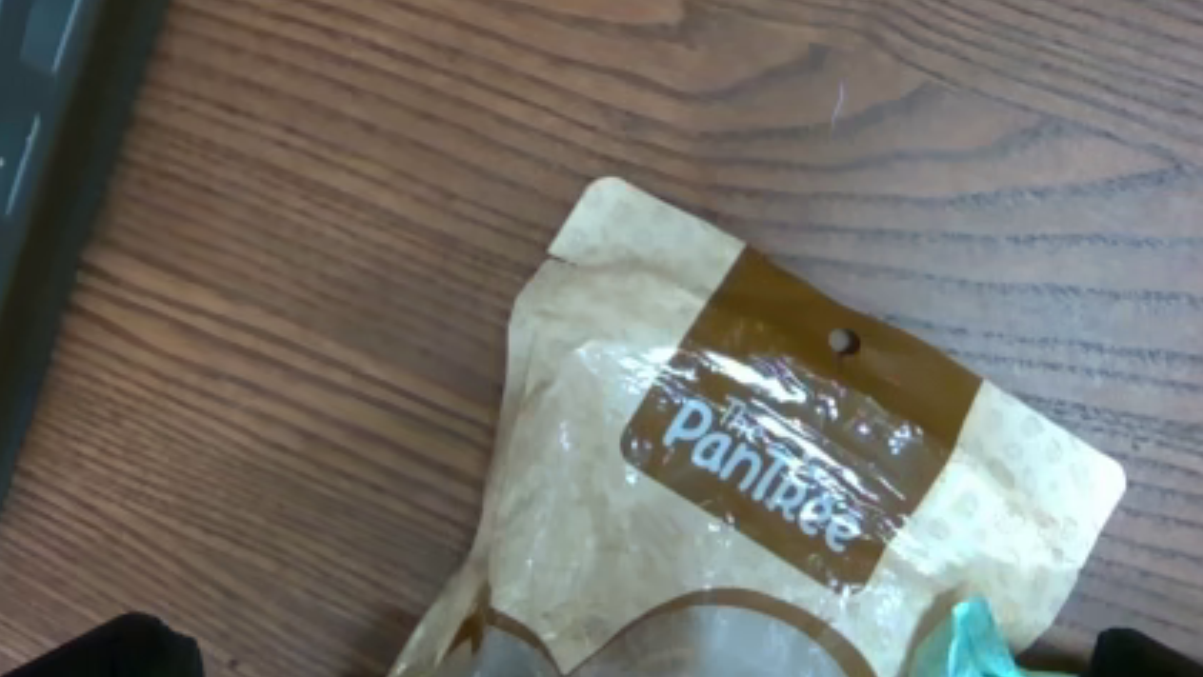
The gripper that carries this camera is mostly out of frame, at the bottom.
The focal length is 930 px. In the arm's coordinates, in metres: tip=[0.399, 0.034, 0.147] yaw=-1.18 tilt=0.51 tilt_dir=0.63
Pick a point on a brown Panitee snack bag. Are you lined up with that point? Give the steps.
Brown Panitee snack bag: at (770, 484)
Spot straight below the gripper: (694, 505)
Offset right in the image ≈ 0.018 m
Offset up in the image ≈ 0.004 m
Image right, in the arm's axes = (cos(yaw), sin(yaw)) = (cos(-1.18), sin(-1.18)) = (0.381, -0.925)
Image up, in the arm's axes = (-sin(yaw), cos(yaw)) = (0.925, 0.381)
Move = offset right · image right + offset up · image up = 0.018 · (0.381, -0.925) + 0.004 · (0.925, 0.381) = (0.011, -0.015) m
Target = tip + move = (0.399, 0.034) + (0.011, -0.015) = (0.410, 0.019) m
Length of the move = √(0.011² + (-0.015)²) = 0.019 m
Lined up (within 0.02 m)? 0.019 < 0.02, so yes
